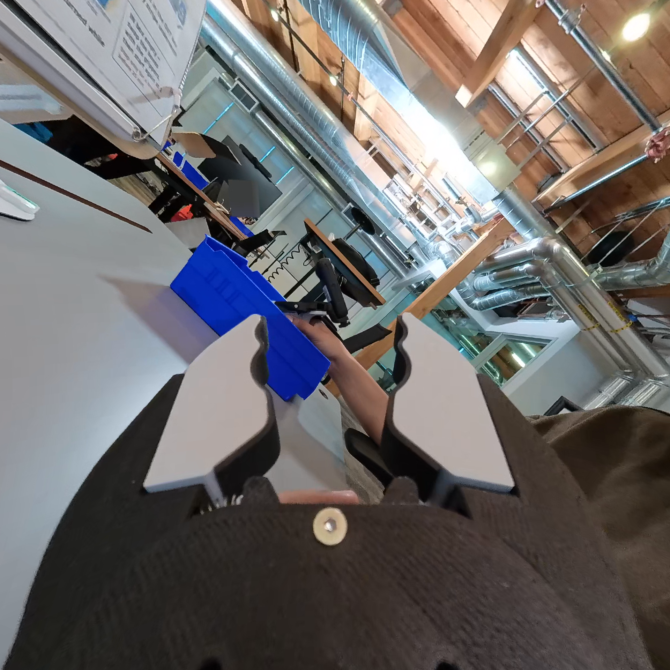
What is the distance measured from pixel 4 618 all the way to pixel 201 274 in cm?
40.1

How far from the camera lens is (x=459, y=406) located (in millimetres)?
79

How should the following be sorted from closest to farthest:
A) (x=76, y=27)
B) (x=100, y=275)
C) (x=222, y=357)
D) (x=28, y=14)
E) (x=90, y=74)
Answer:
(x=222, y=357) < (x=28, y=14) < (x=76, y=27) < (x=90, y=74) < (x=100, y=275)

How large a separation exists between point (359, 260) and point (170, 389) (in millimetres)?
1874

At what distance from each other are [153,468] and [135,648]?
0.031 m

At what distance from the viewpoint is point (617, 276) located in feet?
7.477

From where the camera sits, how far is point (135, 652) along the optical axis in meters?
0.037

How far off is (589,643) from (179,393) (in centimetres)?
9.5

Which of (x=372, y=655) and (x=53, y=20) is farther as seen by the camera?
(x=53, y=20)

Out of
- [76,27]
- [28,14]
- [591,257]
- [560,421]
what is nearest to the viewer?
[28,14]

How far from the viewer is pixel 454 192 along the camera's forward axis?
9.509 ft

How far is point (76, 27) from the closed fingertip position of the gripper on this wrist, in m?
0.297

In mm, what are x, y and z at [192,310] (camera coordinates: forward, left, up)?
(448, 227, 39)

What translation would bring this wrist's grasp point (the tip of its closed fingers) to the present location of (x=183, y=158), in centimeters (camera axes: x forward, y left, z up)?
(226.5, 130.1, 150.6)

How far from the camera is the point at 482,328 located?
451.4 cm

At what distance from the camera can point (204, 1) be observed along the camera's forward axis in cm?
32.2

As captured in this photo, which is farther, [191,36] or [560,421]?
[560,421]

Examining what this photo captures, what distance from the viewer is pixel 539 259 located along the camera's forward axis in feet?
7.915

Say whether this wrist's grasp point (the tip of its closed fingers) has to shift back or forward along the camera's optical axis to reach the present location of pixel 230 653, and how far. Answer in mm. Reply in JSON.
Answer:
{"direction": "back", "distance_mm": 107}

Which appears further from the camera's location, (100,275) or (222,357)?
(100,275)

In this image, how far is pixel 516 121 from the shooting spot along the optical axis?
2.489 meters

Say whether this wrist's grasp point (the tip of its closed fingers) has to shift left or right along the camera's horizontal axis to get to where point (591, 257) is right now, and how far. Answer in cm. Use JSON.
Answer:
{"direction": "right", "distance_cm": 252.2}

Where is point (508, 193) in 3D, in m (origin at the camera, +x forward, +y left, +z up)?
(2.486, -1.535, 1.251)

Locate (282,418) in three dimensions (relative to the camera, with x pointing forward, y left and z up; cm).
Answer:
(41.0, 7.7, -12.1)

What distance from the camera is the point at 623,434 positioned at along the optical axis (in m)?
0.318

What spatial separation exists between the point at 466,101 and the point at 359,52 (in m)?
1.041

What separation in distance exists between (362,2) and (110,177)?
8.400 feet
